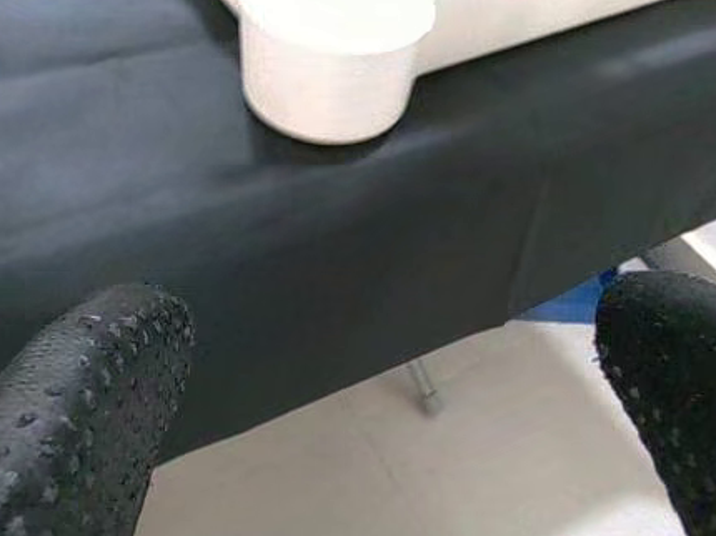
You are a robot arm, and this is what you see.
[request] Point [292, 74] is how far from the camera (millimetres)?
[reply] 214
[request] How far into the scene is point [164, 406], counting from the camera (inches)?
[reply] 3.5
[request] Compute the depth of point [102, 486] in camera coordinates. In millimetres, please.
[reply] 69
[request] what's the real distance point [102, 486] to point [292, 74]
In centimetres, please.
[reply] 16.7
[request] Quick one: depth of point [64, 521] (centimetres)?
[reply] 6.2
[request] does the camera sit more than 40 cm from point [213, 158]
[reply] no
